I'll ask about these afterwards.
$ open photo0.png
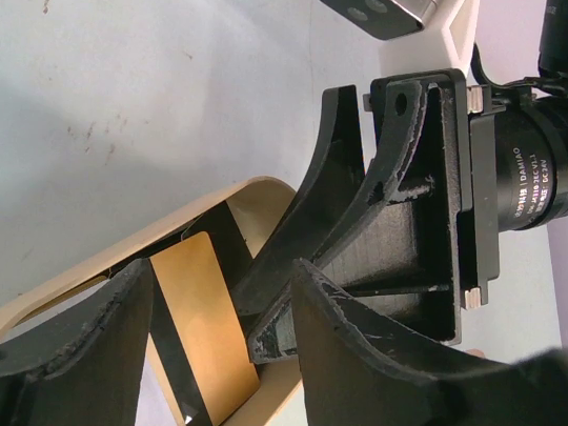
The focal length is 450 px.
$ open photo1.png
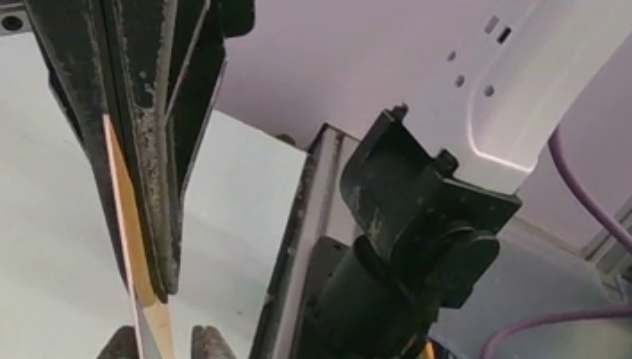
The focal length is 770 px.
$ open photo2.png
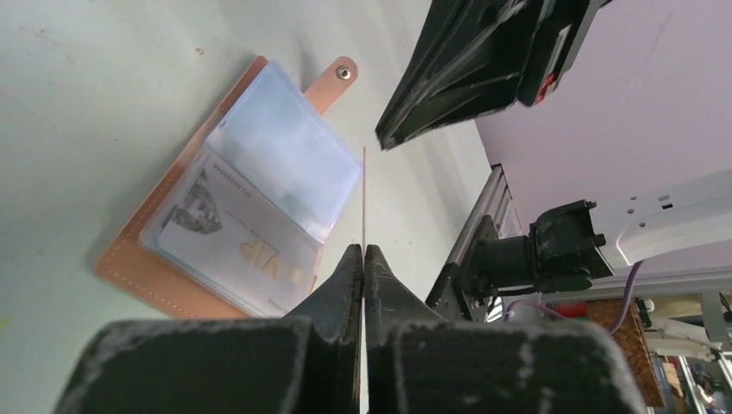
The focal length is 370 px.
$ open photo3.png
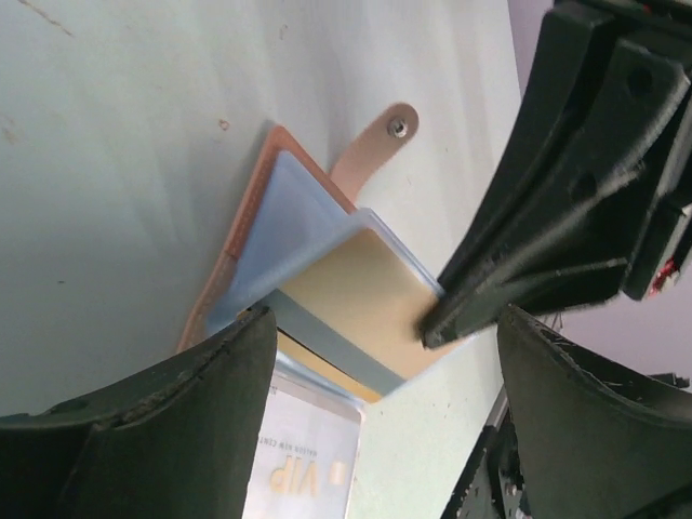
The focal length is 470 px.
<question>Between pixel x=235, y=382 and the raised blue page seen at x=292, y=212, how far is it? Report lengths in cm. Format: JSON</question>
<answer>{"result_cm": 8.4}</answer>
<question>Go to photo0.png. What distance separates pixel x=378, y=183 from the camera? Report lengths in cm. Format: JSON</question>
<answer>{"result_cm": 16.8}</answer>
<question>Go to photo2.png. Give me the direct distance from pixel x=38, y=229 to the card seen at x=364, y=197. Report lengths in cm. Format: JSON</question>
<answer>{"result_cm": 20.6}</answer>
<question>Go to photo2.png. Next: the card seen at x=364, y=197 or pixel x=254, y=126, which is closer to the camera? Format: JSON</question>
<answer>{"result": "pixel x=254, y=126"}</answer>
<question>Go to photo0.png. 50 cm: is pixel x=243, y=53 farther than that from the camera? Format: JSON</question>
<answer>{"result": false}</answer>
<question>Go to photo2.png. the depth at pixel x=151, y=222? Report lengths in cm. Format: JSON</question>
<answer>{"result_cm": 15.4}</answer>
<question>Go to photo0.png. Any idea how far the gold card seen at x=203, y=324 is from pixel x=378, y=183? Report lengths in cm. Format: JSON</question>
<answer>{"result_cm": 10.1}</answer>
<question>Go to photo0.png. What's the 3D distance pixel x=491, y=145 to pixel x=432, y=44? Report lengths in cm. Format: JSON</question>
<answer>{"result_cm": 4.3}</answer>
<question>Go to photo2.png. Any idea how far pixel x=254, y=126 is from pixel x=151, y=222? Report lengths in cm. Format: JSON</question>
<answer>{"result_cm": 8.2}</answer>
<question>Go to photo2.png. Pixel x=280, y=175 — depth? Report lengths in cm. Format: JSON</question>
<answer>{"result_cm": 22.7}</answer>
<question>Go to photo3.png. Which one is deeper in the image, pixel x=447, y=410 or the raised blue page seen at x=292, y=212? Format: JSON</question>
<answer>{"result": "pixel x=447, y=410"}</answer>
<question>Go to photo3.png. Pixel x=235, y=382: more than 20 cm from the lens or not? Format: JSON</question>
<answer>{"result": false}</answer>
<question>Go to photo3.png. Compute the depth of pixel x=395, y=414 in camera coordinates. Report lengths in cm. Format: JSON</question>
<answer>{"result_cm": 25.0}</answer>
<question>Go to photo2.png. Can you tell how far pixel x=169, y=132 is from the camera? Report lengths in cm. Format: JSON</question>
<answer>{"result_cm": 17.7}</answer>
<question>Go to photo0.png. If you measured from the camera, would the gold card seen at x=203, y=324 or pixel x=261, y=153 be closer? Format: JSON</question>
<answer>{"result": "gold card seen at x=203, y=324"}</answer>
